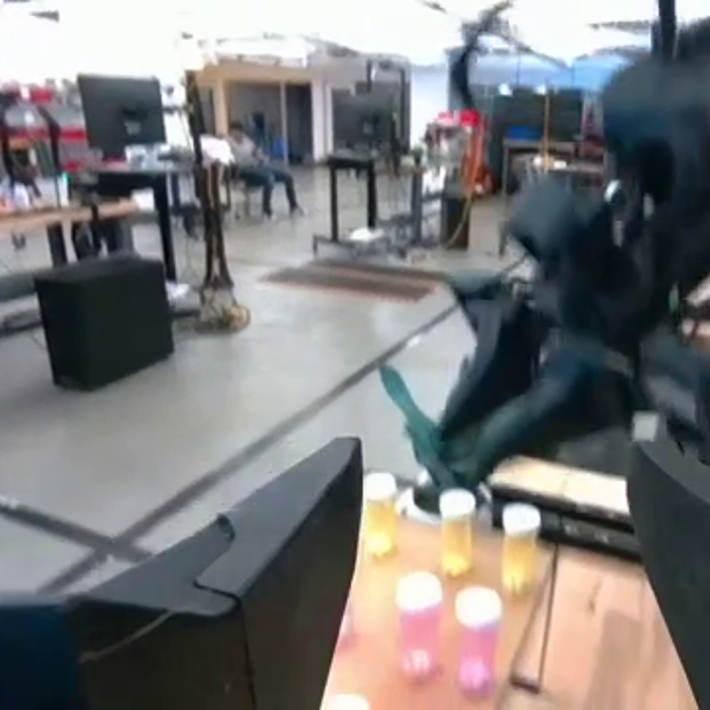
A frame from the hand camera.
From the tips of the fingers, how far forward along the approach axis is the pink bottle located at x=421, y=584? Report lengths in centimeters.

22.7

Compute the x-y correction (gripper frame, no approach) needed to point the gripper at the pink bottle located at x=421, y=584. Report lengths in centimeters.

left by 2.9, then down by 21.0

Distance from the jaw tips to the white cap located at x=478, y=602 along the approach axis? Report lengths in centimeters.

22.6

